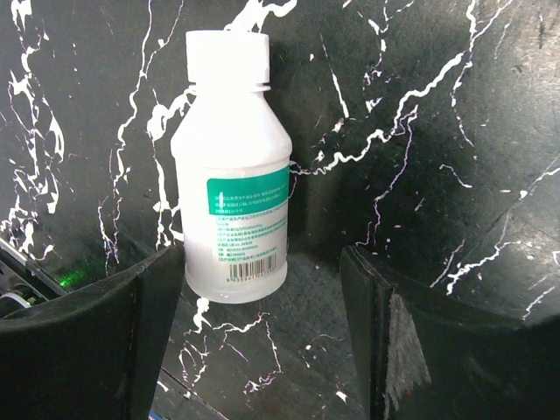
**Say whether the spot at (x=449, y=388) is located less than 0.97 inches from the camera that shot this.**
no

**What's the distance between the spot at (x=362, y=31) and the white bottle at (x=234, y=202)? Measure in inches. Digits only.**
3.0

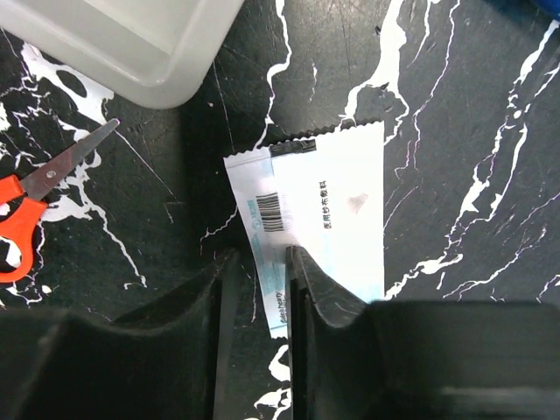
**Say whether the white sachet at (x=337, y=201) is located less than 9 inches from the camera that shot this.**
yes

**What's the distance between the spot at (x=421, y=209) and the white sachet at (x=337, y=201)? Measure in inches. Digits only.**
1.5

